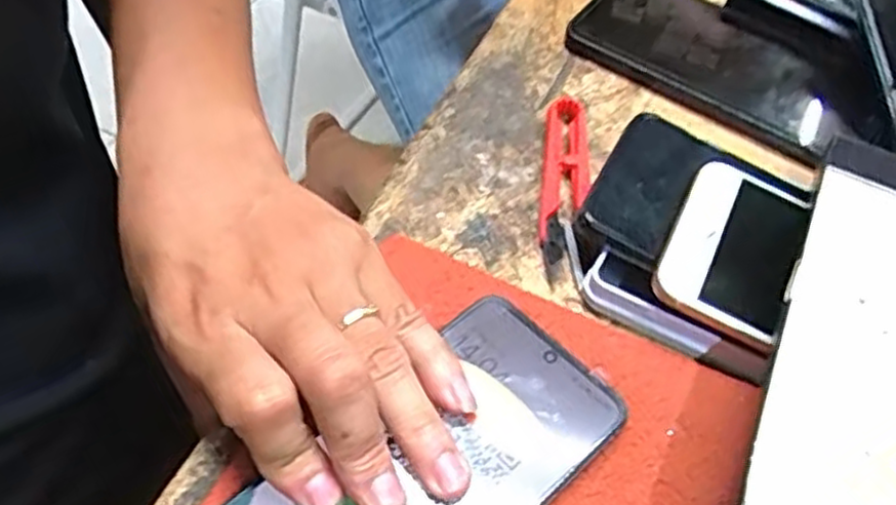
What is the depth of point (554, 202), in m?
0.34
